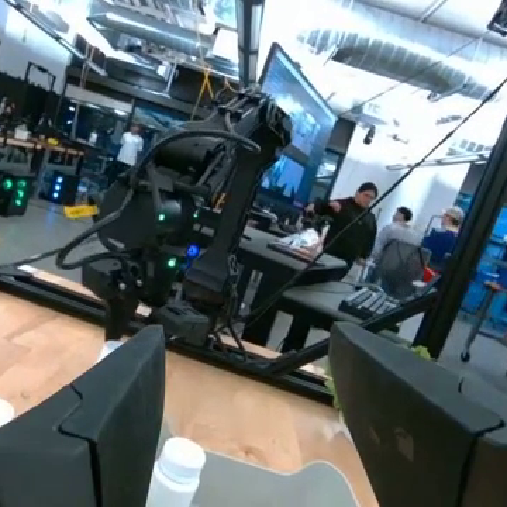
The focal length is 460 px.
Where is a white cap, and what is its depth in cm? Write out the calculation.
Pixel: (180, 462)
Endpoints: (173, 481), (189, 440)
Apparent size = √((189 − 173)² + (481 − 440)²) = 44 px
Physical size ≈ 3.5 cm
Distance = focal length × physical size ÷ apparent size = 460 × 3.5 ÷ 44 = 36.6 cm
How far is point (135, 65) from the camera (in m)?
5.43
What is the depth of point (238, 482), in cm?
41.7
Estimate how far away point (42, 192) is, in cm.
552.5
